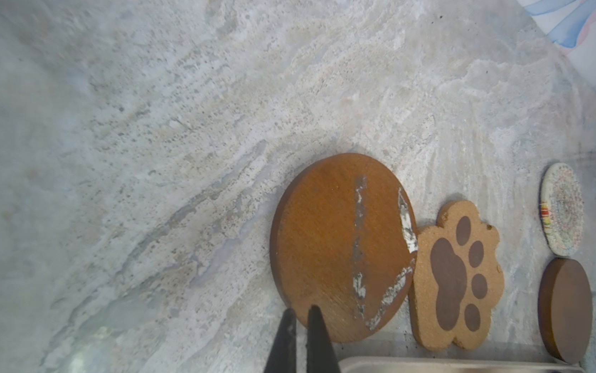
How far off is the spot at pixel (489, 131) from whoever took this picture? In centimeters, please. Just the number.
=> 24.3
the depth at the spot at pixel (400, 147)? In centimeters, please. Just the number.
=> 18.9
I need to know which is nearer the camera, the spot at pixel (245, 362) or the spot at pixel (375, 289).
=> spot at pixel (245, 362)
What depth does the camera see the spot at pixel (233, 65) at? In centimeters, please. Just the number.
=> 13.5
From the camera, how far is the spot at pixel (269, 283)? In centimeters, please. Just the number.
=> 13.7
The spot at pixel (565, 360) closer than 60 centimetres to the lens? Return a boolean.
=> true
